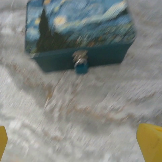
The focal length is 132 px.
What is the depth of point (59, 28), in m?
0.209
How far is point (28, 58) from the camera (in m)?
0.288
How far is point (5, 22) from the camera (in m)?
0.333
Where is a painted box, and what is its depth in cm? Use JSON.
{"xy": [76, 30], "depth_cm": 20.6}
